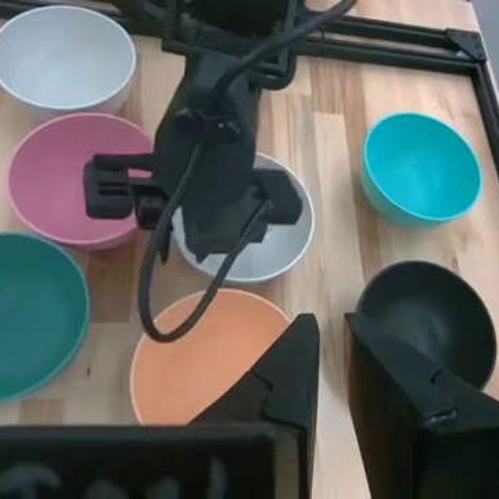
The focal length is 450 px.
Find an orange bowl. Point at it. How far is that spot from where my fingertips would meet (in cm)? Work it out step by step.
Where the fingertips would meet: at (329, 328), depth ≈ 10.9 cm
Orange bowl: at (187, 372), depth ≈ 43.7 cm
Forward = object depth − fingertip depth = 43.7 − 10.9 = 32.8 cm
Right of the fingertips ≈ -10.5 cm
Down from the fingertips ≈ 9.8 cm
Straight-line distance = √(forward² + right² + down²) = √(32.8² + (-10.5)² + 9.8²) = 35.8 cm
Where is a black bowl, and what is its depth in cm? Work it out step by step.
Location: (424, 305)
Opposite edges: (376, 275), (495, 349)
Apparent size = √((495 − 376)² + (349 − 275)²) = 140 px
Actual size ≈ 14.3 cm
Depth = focal length × actual size ÷ apparent size = 450 × 14.3 ÷ 140 = 46.0 cm
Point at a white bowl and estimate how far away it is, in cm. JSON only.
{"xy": [64, 53], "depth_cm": 54.1}
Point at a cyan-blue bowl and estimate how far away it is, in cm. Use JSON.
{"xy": [420, 172], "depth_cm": 59.2}
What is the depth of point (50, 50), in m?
0.534
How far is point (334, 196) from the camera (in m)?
0.578
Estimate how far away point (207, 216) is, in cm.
30.5
